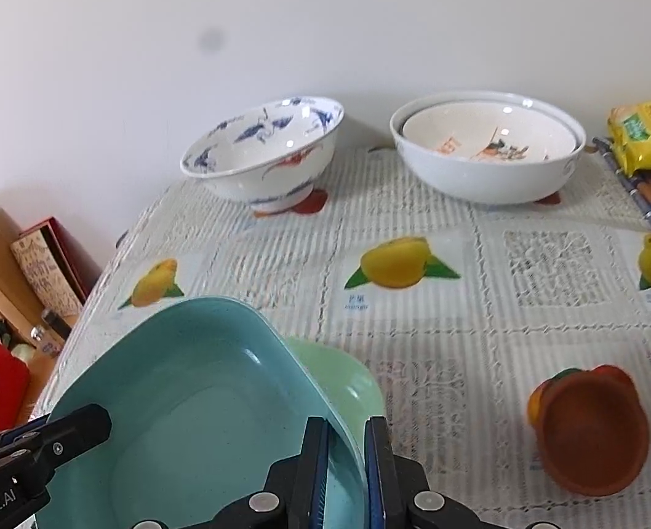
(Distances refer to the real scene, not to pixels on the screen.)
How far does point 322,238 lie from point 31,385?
68.7cm

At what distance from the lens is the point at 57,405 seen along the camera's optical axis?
13.5cm

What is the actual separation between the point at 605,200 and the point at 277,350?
0.37 meters

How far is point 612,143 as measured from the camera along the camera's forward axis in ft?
1.19

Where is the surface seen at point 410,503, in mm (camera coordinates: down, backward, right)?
(49, -66, 18)

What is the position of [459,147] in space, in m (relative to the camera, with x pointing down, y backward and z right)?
(-0.139, -0.403, 0.149)

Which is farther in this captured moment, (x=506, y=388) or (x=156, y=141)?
(x=156, y=141)

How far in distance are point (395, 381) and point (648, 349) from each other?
0.621 ft

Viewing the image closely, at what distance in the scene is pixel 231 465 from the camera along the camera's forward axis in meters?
0.12

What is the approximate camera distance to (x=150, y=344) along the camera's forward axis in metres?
0.15

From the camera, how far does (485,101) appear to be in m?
0.39

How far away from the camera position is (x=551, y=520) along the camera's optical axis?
14.0 cm

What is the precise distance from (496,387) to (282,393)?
0.473 feet

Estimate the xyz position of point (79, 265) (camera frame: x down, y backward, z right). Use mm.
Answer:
(-22, -695, -528)

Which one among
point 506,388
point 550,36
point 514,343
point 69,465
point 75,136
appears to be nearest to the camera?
point 69,465

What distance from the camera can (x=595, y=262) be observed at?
0.26 m

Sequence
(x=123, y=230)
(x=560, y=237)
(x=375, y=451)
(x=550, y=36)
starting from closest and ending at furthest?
(x=375, y=451), (x=560, y=237), (x=550, y=36), (x=123, y=230)

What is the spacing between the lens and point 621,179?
33.1 cm

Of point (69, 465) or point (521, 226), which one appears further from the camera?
point (521, 226)

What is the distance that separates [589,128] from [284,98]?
40.4cm

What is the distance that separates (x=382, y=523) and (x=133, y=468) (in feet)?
0.42

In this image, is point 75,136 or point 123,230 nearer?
point 75,136

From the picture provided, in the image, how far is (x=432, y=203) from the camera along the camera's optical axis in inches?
14.04
